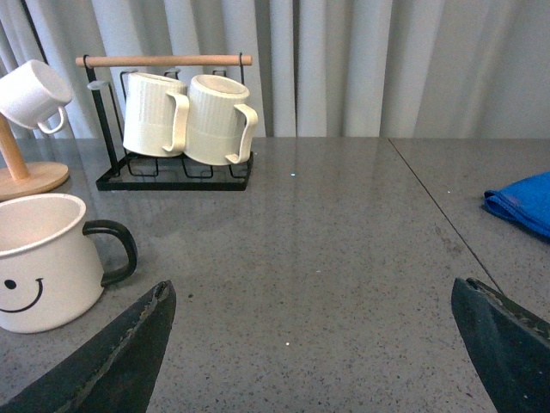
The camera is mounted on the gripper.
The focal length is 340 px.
| the blue cloth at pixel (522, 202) depth along approach from the gripper tips | 29 centimetres. |
| the blue cloth lateral offset from jaws | Right 30 centimetres. |
